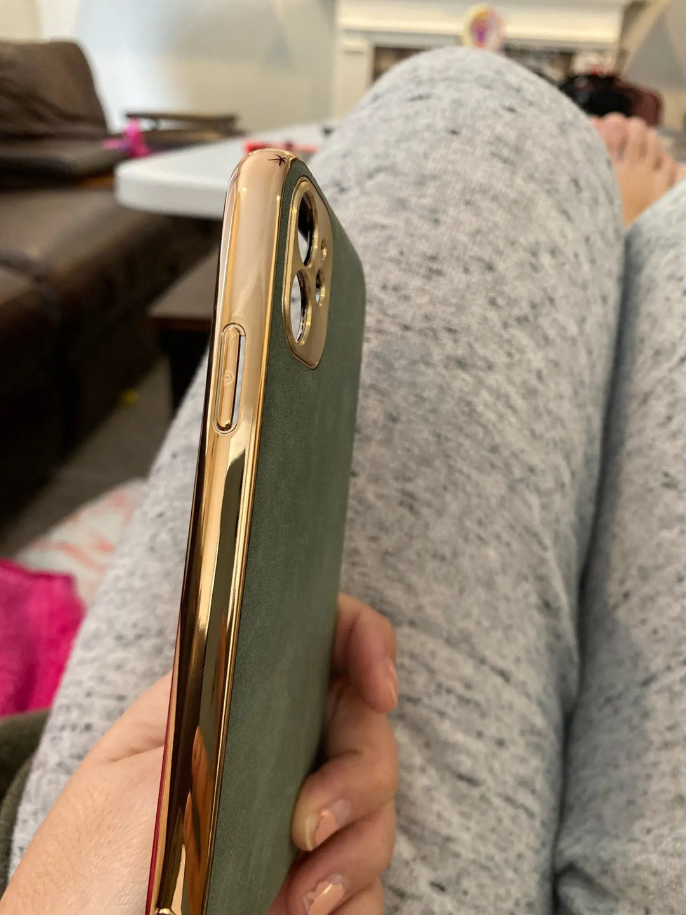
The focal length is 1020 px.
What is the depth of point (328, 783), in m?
0.241
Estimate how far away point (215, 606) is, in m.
0.156
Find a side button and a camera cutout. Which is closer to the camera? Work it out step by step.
Side button: at (230, 377), depth ~ 15.7 cm
Camera cutout: at (307, 274), depth ~ 18.2 cm
Compare the depths: 15.7 < 18.2
Closer to the camera: side button
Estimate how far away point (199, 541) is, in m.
0.156
